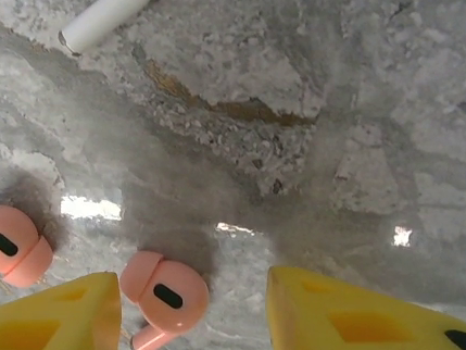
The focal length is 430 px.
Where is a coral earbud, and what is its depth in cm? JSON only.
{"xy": [163, 292], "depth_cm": 9.9}
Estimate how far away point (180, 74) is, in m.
0.088
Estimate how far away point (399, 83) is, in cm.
8.0
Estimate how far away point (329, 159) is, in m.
0.088
